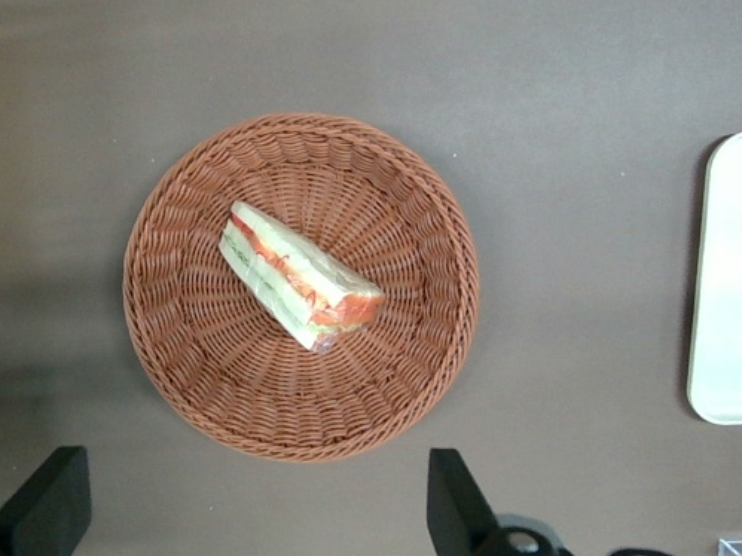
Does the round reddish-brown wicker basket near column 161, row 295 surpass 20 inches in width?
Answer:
nope
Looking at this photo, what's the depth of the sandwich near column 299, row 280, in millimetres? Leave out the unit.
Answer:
420
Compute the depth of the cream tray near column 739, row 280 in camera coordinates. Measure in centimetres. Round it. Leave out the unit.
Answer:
51
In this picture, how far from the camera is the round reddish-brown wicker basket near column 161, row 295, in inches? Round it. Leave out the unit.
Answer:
20
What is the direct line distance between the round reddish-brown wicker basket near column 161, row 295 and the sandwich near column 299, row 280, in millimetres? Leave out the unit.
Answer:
151
